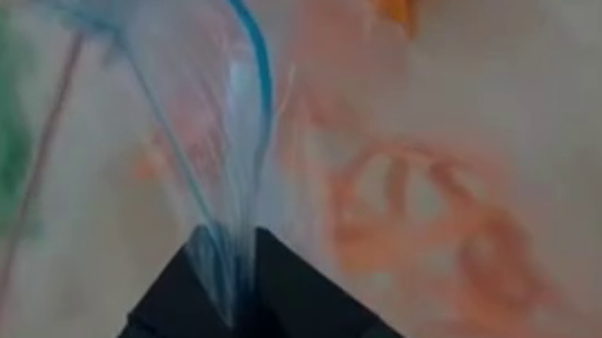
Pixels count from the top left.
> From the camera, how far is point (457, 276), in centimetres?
27.6 centimetres
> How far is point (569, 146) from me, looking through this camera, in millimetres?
262 millimetres
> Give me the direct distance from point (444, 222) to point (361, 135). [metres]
0.046 metres
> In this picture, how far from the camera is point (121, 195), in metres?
0.366 metres
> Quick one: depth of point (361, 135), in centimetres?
29.6 centimetres
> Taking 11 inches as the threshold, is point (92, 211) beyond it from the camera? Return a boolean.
True
